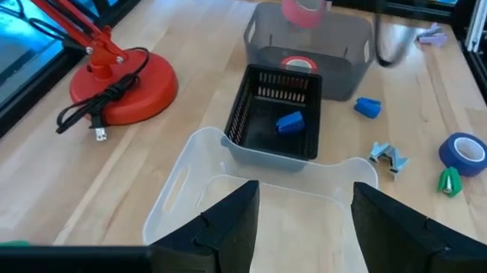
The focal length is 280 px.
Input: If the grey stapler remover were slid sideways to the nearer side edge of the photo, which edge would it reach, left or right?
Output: right
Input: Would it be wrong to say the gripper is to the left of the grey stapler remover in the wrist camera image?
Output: no
